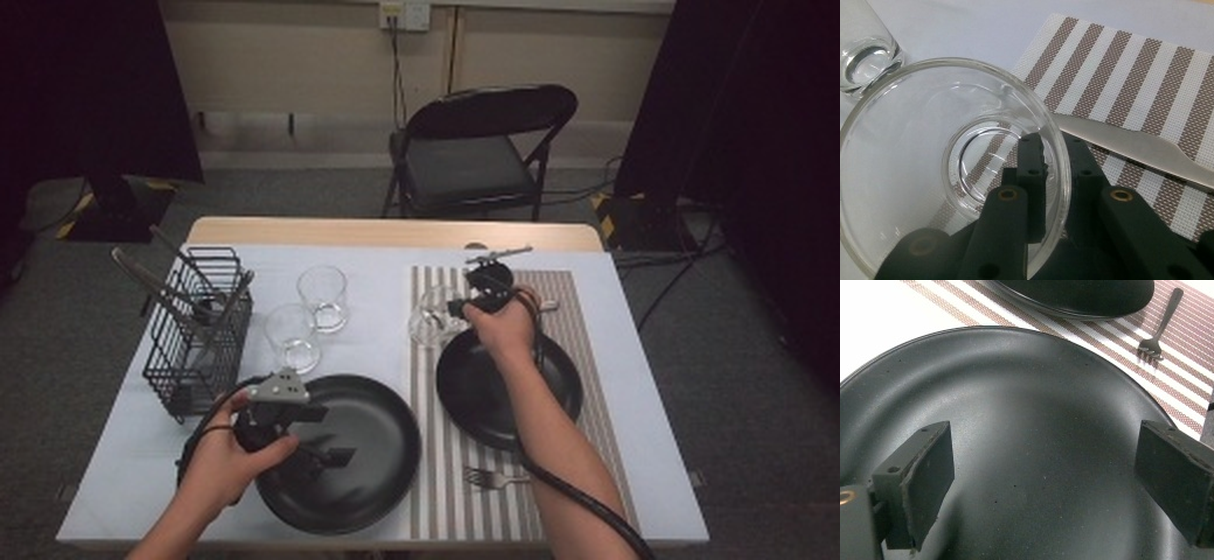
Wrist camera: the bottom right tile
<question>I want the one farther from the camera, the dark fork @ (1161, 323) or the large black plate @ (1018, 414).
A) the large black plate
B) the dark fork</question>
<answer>B</answer>
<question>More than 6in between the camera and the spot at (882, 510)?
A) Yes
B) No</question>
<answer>B</answer>
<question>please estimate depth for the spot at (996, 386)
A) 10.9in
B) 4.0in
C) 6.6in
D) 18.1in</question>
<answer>C</answer>
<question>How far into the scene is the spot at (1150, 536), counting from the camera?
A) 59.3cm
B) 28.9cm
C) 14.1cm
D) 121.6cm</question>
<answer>C</answer>
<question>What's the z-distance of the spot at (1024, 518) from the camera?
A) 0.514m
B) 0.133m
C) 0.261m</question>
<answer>B</answer>
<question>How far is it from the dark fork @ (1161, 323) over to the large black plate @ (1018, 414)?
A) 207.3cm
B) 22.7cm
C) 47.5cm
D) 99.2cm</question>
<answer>B</answer>
